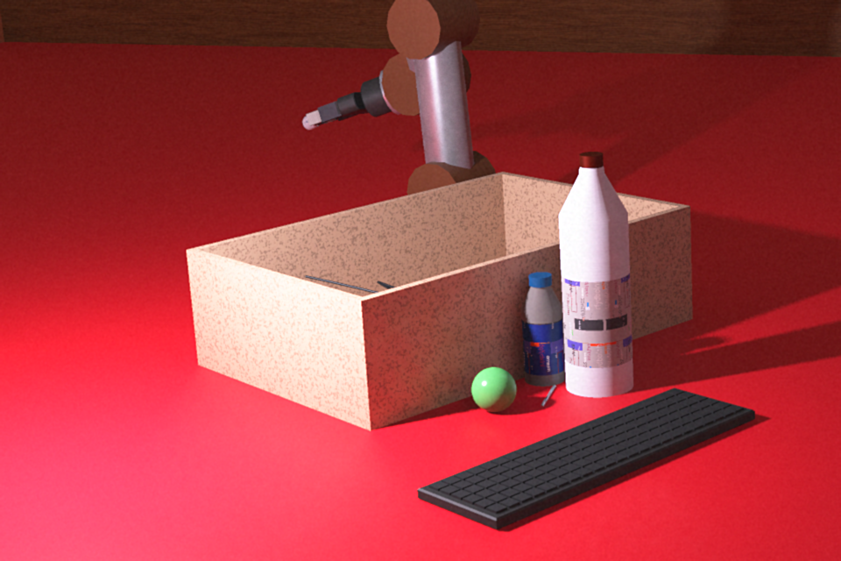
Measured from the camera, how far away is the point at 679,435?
202.2cm

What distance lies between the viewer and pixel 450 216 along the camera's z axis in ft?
8.830

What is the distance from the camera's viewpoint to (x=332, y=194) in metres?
3.461

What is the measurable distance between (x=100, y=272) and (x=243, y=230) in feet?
1.078

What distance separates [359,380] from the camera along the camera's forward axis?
214.1 centimetres

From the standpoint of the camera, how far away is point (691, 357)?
92.21 inches

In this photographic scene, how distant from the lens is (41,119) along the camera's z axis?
455.2 cm

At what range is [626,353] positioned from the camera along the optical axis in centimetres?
221.2

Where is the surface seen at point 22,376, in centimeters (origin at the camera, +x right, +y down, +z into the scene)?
(-56.9, 13.7, 244.8)

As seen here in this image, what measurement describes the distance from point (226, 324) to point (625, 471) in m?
0.666

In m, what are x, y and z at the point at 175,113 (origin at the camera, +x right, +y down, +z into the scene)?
(-0.645, -0.440, 4.511)

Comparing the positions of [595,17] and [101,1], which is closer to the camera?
[595,17]

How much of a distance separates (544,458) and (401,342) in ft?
0.907

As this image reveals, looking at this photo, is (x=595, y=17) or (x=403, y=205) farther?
(x=595, y=17)

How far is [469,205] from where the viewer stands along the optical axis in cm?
271.4

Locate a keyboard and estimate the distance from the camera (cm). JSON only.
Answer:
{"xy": [583, 458], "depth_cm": 197.4}

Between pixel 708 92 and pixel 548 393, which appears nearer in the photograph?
pixel 548 393

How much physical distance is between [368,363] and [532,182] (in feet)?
2.197
